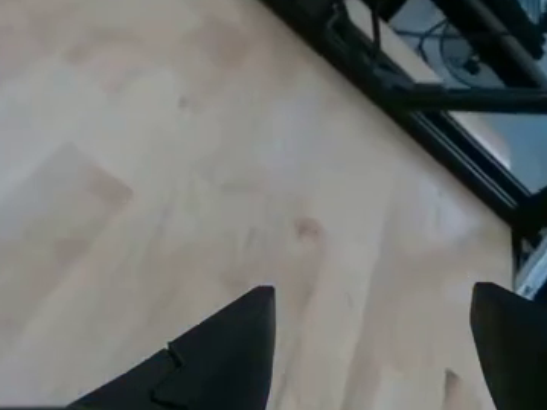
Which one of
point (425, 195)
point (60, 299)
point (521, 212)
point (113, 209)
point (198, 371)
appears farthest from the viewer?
point (521, 212)

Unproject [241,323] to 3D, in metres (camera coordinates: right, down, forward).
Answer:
(-0.005, 0.020, 0.085)

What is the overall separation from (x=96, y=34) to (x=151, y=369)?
1.133ft

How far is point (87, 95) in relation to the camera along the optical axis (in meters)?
0.33

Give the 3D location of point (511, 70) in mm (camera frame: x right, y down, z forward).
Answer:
(384, -217, 762)

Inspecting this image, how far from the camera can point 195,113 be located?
381 millimetres

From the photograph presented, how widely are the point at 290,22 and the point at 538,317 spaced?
0.48 m

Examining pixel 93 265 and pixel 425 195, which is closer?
pixel 93 265

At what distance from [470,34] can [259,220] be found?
0.59m

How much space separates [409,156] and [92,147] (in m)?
0.34

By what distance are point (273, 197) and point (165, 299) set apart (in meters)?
0.12

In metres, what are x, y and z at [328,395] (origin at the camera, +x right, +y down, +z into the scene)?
(0.036, 0.125, 0.320)

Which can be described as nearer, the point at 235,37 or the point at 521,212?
the point at 235,37

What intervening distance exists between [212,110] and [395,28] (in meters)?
0.38

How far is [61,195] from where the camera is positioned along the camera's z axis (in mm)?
291

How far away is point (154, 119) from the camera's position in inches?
14.01

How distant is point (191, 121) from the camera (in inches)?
14.76

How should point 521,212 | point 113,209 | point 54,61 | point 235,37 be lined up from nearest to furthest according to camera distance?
point 113,209, point 54,61, point 235,37, point 521,212

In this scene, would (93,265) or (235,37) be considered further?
(235,37)

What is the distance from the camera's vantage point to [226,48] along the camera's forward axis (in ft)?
1.45

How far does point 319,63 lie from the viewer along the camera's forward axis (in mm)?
519

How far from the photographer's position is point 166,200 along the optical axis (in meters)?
0.33

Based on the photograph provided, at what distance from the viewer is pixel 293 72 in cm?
48.2
